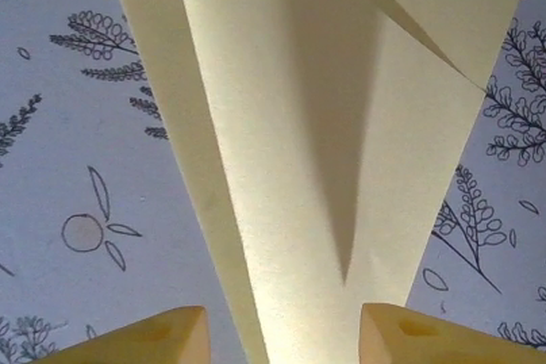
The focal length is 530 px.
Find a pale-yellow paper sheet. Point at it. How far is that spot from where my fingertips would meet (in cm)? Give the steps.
Where the fingertips would meet: pixel (286, 332), depth ≈ 9.3 cm
Pale-yellow paper sheet: pixel (319, 15), depth ≈ 11.7 cm
Ahead = object depth - fingertip depth = 11.7 - 9.3 = 2.4 cm
Right of the fingertips ≈ 0.8 cm
Down from the fingertips ≈ -6.1 cm
Straight-line distance = sqrt(ahead^2 + right^2 + down^2) = sqrt(2.4^2 + 0.8^2 + (-6.1)^2) = 6.6 cm
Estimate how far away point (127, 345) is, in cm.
7.5
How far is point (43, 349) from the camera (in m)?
0.107
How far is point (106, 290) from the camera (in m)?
0.109
